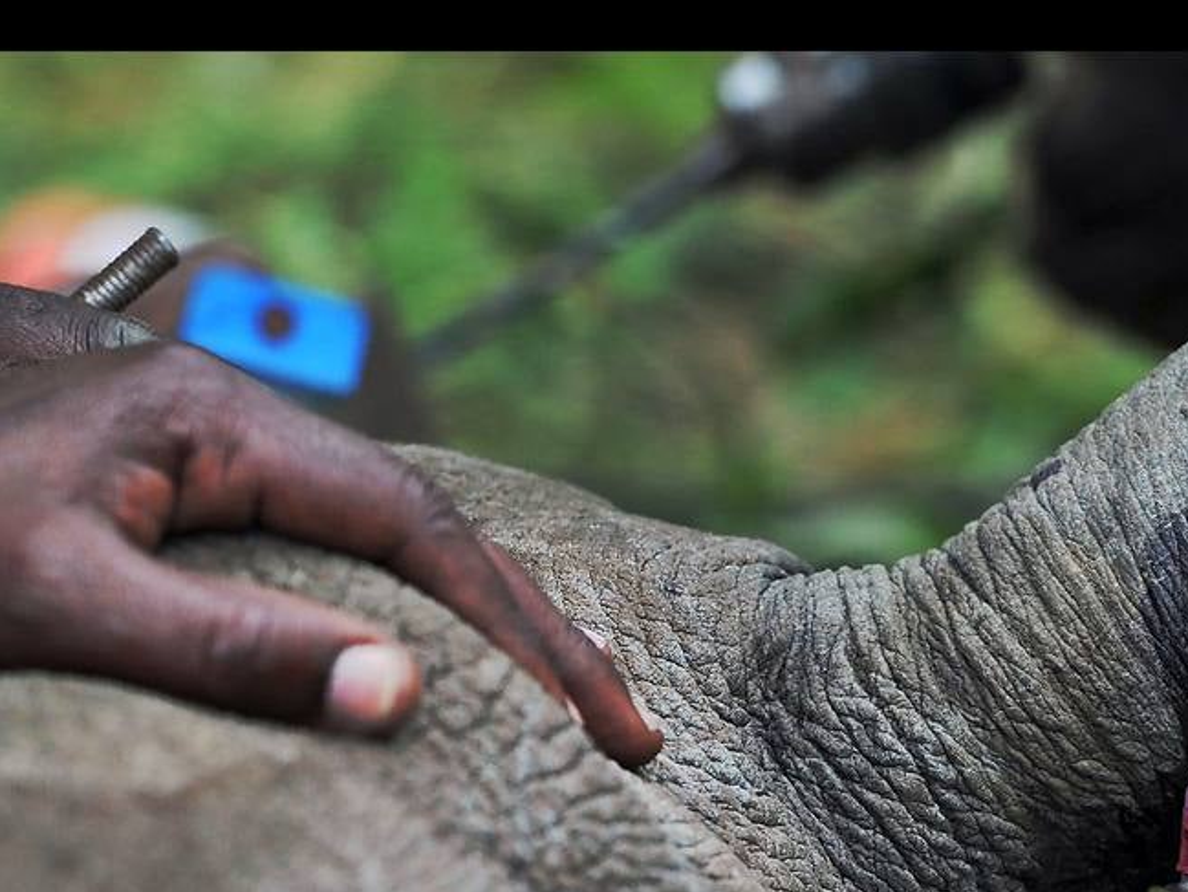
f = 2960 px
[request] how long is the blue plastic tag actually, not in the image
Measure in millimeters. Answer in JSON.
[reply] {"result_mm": 45}
